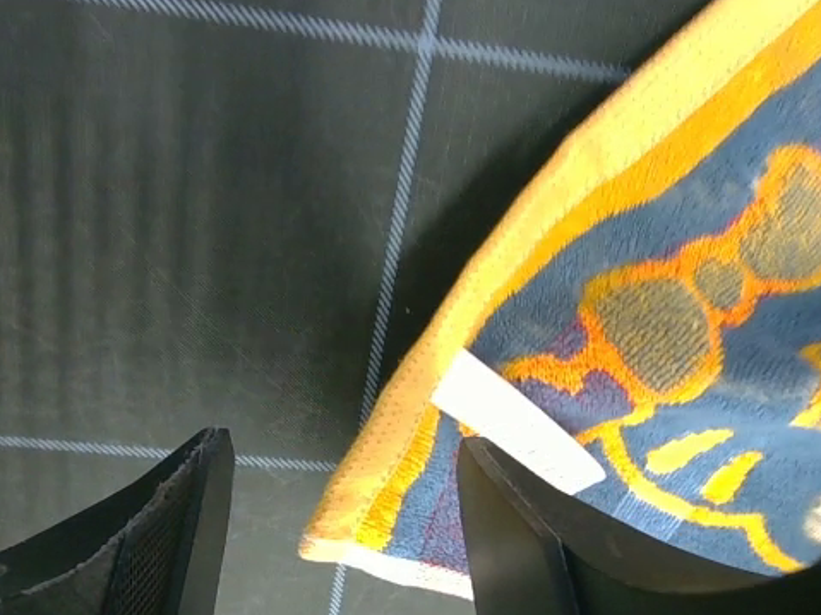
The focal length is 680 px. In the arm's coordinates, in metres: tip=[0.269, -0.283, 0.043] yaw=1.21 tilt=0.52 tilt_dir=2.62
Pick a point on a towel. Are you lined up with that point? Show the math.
Towel: pixel (689, 286)
Spot straight below the gripper: (333, 399)
Gap right in the image ≈ 0.090 m
Gap up in the image ≈ 0.031 m
Image right, in the arm's axes = (cos(yaw), sin(yaw)) = (cos(1.21), sin(1.21)) = (0.353, 0.936)
Image up, in the arm's axes = (-sin(yaw), cos(yaw)) = (-0.936, 0.353)
Move = gap right · image right + gap up · image up = 0.090 · (0.353, 0.936) + 0.031 · (-0.936, 0.353) = (0.003, 0.095) m
Goal = tip + move = (0.269, -0.283) + (0.003, 0.095) = (0.272, -0.188) m
Length of the move = √(0.003² + 0.095²) = 0.095 m
Lined up (within 0.02 m)? 0.095 ≥ 0.02, so no
